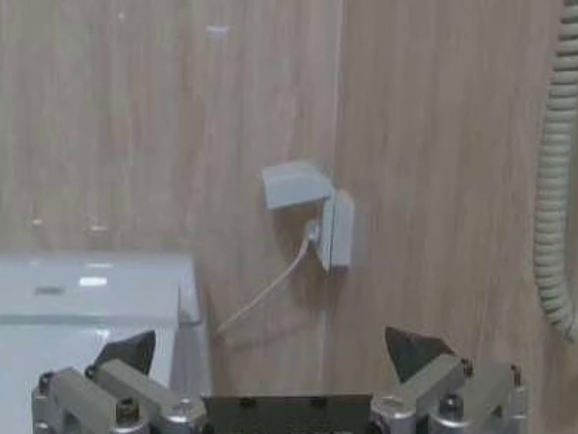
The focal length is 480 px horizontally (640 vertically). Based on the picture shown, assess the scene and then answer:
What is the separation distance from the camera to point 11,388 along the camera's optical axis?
53.5 centimetres

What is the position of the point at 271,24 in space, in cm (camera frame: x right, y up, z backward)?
(-3.6, 28.0, -92.4)

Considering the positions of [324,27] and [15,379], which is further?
[324,27]

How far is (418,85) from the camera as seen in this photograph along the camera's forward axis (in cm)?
60.7

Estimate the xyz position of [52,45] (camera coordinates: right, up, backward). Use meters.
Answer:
(-0.442, 0.241, -0.862)

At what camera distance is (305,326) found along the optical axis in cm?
105.3

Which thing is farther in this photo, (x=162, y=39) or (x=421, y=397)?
(x=162, y=39)

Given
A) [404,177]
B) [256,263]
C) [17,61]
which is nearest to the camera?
[404,177]

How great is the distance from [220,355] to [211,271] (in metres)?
0.15

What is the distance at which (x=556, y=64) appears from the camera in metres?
0.31

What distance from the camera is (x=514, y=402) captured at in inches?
6.45

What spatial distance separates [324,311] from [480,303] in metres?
0.59

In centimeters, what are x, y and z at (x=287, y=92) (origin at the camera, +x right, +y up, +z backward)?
(-0.4, 18.6, -95.5)

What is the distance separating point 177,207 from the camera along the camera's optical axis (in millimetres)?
963

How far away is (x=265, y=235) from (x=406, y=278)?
42.0 centimetres

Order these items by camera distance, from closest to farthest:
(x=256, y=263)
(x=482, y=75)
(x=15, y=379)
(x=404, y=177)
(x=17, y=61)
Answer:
(x=482, y=75)
(x=15, y=379)
(x=404, y=177)
(x=17, y=61)
(x=256, y=263)

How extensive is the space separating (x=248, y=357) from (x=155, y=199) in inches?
12.89

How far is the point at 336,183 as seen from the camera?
0.97 meters

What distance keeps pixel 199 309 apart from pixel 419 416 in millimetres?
663

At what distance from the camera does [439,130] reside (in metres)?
0.56

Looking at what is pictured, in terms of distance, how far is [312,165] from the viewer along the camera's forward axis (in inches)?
36.97

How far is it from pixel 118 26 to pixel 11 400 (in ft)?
1.82
